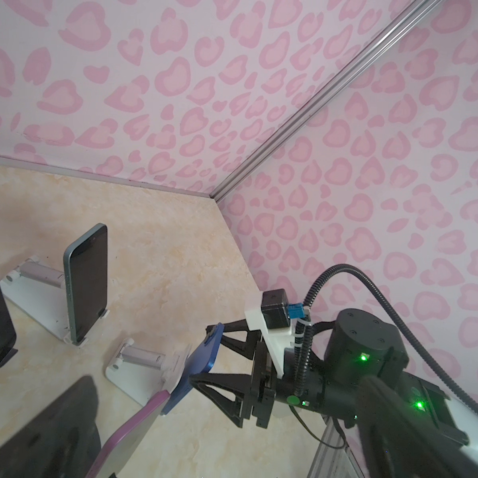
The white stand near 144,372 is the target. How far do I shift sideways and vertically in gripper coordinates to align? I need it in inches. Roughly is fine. Left: 5 inches, then down: 11 inches.
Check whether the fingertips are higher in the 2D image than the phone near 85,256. No.
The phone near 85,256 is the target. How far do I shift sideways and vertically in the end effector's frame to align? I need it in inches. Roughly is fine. Left: 6 inches, then down: 3 inches.
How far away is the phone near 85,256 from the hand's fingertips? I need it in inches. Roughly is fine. 11 inches.
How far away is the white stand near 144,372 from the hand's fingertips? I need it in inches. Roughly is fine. 15 inches.
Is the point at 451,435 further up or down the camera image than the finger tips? Down.
